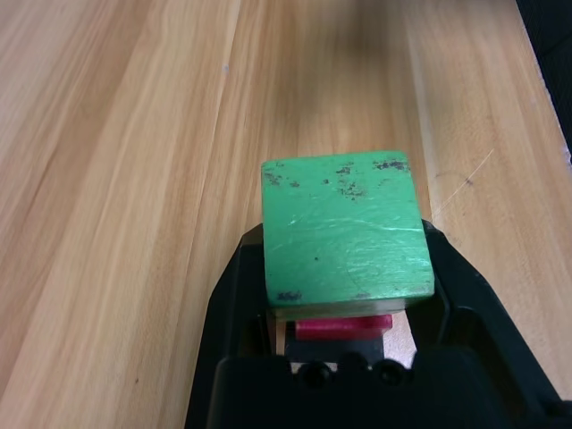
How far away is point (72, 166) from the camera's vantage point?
0.221 m

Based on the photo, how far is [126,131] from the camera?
233 millimetres

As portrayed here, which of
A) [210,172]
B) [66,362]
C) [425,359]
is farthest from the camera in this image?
[210,172]

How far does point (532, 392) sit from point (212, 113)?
22.3 cm

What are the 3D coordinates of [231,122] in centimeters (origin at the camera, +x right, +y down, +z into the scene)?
(-3.6, -6.2, 23.4)

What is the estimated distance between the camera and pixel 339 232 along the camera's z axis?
97mm

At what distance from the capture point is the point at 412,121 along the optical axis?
23.3cm

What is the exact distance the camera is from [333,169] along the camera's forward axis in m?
0.107

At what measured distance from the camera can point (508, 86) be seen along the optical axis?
245 millimetres

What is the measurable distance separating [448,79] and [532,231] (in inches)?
4.67

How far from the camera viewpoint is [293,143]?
0.230 metres

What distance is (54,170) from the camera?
219 mm

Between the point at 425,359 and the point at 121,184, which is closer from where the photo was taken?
the point at 425,359

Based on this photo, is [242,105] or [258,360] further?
[242,105]

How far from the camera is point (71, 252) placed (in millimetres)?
198

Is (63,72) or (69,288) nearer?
(69,288)

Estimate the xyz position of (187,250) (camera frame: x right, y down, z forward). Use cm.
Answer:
(-5.6, 1.9, 19.9)

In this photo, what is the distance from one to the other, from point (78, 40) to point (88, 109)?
7.0 cm

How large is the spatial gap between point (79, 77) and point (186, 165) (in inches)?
4.41

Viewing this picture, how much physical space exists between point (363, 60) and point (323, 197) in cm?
19.5

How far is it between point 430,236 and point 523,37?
25.3 cm

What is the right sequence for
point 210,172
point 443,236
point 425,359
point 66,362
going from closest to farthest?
point 425,359
point 443,236
point 66,362
point 210,172

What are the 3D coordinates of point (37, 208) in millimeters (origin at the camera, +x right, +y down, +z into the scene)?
(-148, -5, 209)
